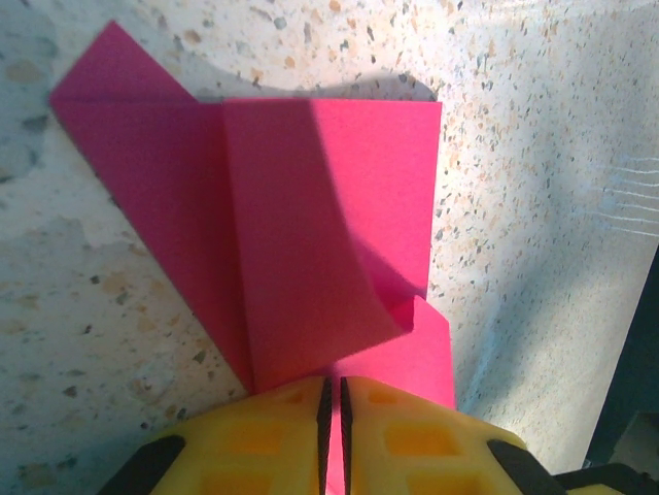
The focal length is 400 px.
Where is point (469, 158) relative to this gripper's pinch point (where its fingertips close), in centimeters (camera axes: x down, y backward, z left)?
(-6.0, -2.3, -3.9)

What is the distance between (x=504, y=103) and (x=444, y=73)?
0.036 metres

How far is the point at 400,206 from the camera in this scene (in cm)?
9.4

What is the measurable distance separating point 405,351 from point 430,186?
0.044 meters

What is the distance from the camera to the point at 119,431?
0.204ft

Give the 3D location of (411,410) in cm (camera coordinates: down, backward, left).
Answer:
(2.9, -7.2, -1.5)

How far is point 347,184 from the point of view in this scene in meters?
0.079

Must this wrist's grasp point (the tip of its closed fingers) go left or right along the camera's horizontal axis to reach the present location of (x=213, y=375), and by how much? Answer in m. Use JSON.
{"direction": "left", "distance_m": 0.022}

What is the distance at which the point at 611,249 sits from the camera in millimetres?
303

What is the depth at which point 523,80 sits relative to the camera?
129 millimetres

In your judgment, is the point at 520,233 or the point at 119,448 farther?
the point at 520,233

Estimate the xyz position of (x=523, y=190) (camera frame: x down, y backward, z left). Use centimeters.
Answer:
(-2.2, -15.2, -7.4)

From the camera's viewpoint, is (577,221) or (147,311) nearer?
(147,311)

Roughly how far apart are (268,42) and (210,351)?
0.052m

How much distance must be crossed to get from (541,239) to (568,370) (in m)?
0.185

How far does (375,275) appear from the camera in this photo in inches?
3.69

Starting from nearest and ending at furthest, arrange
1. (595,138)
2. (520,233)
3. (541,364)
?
(520,233)
(595,138)
(541,364)

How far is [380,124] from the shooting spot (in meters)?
0.081

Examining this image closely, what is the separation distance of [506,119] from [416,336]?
0.075m

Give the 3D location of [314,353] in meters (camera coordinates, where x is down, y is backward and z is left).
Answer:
(0.022, -0.084, 0.003)

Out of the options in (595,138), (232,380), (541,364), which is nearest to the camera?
(232,380)

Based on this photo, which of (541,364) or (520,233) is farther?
(541,364)

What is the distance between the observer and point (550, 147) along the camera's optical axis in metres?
0.160

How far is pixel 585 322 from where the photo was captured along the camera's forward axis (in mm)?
305

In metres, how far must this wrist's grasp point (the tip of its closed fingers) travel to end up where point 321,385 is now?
0.011

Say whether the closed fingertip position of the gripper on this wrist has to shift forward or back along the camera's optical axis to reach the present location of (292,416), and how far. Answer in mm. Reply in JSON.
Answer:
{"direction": "back", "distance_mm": 23}

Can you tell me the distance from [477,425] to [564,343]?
0.250 metres
